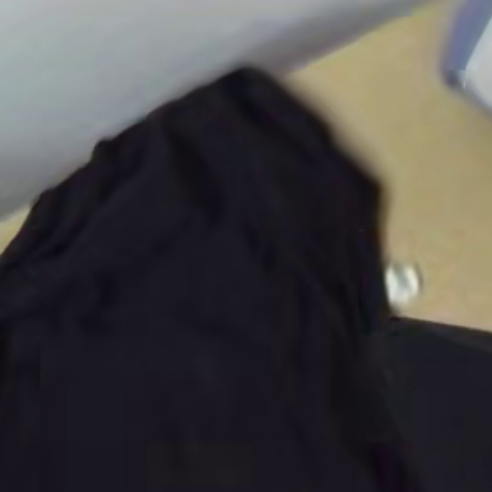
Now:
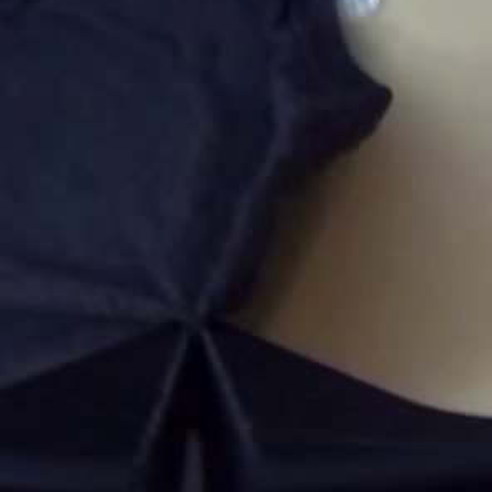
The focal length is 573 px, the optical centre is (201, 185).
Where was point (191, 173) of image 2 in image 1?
[316, 452]
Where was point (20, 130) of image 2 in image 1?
[151, 425]
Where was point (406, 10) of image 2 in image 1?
[441, 287]
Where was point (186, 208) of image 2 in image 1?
[320, 476]
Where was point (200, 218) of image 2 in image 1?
[332, 481]
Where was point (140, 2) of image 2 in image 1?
[218, 307]
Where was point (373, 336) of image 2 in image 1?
out of view
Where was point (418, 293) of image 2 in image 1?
out of view
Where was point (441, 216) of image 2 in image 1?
out of view
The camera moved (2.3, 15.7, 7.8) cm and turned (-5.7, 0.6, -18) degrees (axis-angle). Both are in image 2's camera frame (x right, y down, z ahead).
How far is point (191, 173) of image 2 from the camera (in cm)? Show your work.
In image 1: (316, 452)
Lens distortion: too large to triangulate
Estimated depth ≈ 27.1 cm
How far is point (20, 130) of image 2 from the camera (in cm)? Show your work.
In image 1: (151, 425)
Lens distortion: too large to triangulate
Estimated depth ≈ 34.8 cm
